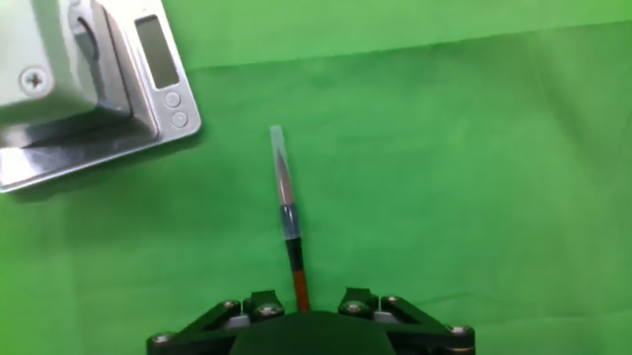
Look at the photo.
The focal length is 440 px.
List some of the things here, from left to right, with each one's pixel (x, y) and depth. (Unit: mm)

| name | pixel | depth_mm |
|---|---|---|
| silver digital scale | [85, 83] | 205 |
| paint brush | [289, 216] | 273 |

